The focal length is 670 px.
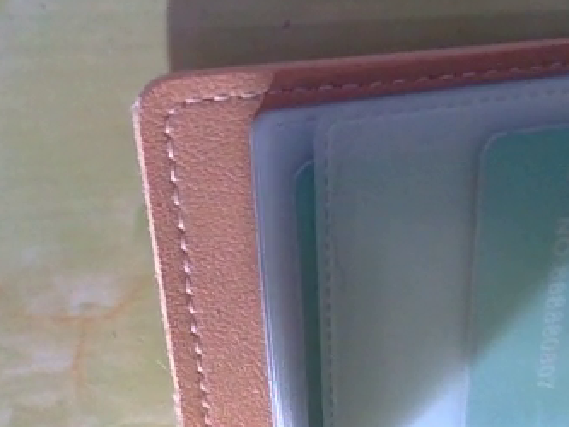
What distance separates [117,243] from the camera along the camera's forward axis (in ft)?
0.28

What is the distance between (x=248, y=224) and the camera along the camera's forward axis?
8.1cm

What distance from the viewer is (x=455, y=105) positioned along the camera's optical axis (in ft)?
0.26

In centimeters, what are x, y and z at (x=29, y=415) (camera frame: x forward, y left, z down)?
(9.3, 3.5, 2.8)

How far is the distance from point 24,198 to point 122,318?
0.02 meters

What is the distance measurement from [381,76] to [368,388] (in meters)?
0.04

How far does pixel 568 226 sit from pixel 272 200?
0.128 ft

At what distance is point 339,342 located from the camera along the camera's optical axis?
0.284ft

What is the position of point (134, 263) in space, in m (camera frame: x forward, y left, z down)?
(0.088, 0.020, 0.007)

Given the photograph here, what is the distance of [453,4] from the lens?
84 millimetres

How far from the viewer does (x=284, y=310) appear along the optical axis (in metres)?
0.08

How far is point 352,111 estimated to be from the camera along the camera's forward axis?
7.6 centimetres

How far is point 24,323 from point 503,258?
6.3cm

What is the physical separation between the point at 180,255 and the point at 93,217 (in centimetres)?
1.2

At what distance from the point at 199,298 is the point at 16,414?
0.106ft

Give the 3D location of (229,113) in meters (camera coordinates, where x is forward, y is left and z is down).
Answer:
(0.077, 0.006, -0.011)

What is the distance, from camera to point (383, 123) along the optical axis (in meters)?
0.08

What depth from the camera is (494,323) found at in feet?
0.29
